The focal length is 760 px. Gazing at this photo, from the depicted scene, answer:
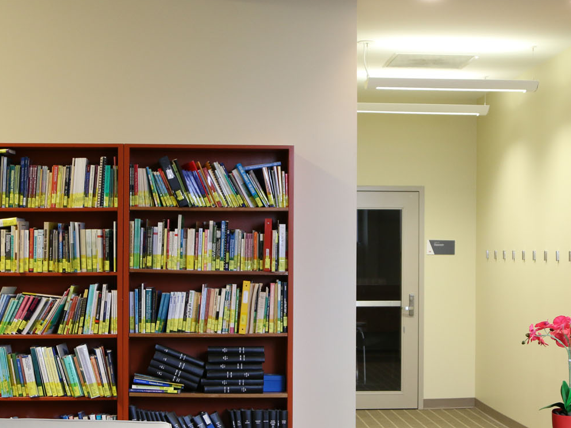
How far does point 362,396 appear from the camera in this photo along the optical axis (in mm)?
8312

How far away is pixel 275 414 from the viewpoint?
4504 millimetres

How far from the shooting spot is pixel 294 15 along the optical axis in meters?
4.93

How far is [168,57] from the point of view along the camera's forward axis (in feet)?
16.0

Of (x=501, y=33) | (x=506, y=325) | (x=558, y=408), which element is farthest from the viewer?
(x=506, y=325)

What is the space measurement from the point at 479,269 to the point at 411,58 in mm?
2822

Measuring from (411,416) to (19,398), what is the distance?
15.3ft

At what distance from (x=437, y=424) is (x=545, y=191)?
2.62m

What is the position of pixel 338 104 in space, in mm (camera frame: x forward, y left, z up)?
(4912, -340, 698)

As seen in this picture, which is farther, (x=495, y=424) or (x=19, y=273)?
(x=495, y=424)

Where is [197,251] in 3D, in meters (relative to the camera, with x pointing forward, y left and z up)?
(4.60, 0.53, -0.23)

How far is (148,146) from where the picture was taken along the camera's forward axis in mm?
4628

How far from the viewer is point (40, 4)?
4877 millimetres

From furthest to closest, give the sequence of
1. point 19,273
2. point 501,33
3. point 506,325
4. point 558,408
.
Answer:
point 506,325 > point 501,33 > point 19,273 > point 558,408

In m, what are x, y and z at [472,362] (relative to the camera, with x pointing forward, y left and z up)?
(8.41, -2.11, -1.68)

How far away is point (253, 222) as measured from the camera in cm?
486

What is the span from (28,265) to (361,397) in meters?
4.80

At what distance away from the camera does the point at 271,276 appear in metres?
4.81

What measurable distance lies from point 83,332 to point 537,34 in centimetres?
402

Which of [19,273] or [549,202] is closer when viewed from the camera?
[19,273]

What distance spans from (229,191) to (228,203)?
0.07 m

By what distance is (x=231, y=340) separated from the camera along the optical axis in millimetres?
4726

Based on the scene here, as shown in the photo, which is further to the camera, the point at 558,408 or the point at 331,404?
the point at 331,404
